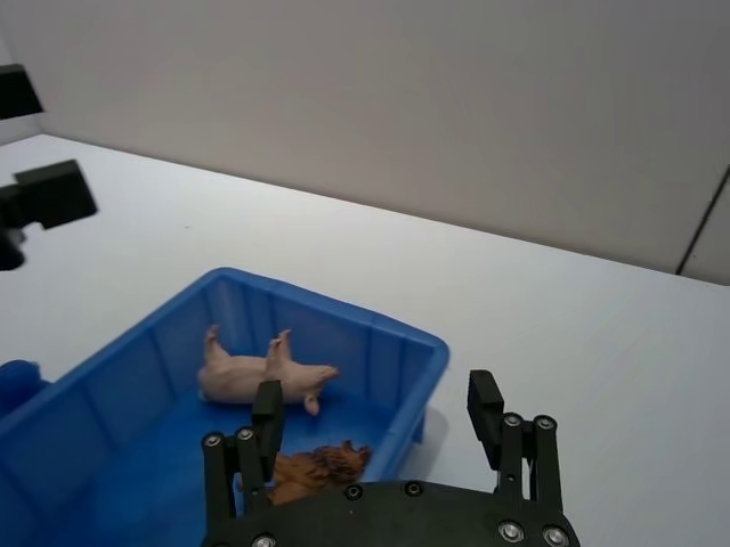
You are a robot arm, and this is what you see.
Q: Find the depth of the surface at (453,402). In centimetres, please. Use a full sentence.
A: Seen from the camera, the surface at (453,402) lies at a depth of 31.5 centimetres.
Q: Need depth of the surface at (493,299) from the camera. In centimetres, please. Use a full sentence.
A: The estimated depth of the surface at (493,299) from the camera is 40.7 centimetres.
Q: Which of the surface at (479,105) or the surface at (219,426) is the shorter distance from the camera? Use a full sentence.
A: For the surface at (479,105) versus the surface at (219,426), closer to the camera is the surface at (219,426).
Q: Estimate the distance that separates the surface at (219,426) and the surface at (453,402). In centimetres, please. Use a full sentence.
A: The distance separating the surface at (219,426) and the surface at (453,402) is roughly 15.9 centimetres.
